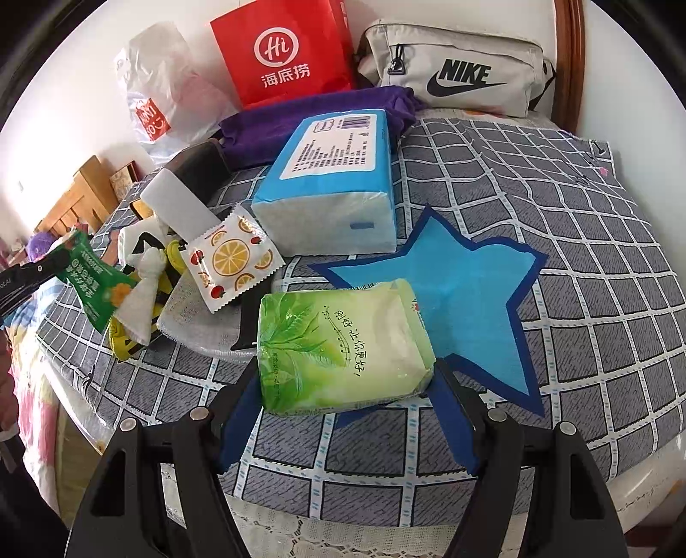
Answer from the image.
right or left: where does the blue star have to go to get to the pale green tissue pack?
left
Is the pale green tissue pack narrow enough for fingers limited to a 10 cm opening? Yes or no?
yes
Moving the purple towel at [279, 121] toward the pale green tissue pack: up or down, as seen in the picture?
down
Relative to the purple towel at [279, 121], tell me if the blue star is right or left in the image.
right
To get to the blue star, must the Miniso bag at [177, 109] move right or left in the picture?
right
